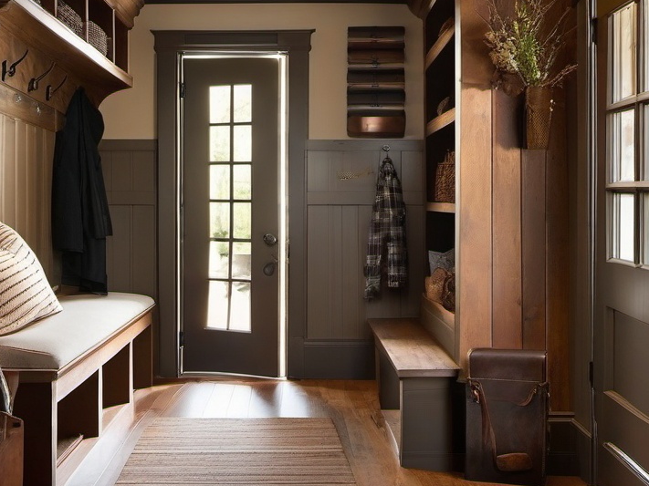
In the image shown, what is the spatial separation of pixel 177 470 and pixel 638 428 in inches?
73.5

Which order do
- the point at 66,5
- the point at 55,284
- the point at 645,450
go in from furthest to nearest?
the point at 55,284 → the point at 66,5 → the point at 645,450

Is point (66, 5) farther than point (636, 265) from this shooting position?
Yes

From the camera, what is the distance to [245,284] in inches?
209

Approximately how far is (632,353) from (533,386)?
0.43 metres

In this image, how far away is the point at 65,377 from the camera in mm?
3026

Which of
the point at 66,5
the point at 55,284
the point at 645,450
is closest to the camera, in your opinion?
the point at 645,450

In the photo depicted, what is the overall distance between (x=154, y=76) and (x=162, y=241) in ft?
3.60

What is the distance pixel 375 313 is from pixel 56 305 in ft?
7.53

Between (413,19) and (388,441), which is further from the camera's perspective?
(413,19)

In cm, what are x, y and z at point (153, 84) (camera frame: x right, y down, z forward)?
(-113, -105, 520)

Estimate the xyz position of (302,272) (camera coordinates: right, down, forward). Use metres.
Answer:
(-0.15, 0.19, 5.25)

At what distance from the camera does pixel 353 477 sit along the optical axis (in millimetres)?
3388

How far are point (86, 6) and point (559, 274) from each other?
8.52 feet

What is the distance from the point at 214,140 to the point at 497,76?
90.7 inches

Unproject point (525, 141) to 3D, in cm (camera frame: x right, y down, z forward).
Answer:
(86, -44, 347)

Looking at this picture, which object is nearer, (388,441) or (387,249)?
(388,441)

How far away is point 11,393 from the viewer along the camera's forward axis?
9.11 ft

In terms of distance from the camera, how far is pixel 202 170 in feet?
17.3

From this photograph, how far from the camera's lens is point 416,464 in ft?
11.6

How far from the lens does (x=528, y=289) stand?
3536 millimetres

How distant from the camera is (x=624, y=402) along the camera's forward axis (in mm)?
3106

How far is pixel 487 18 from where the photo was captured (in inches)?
139
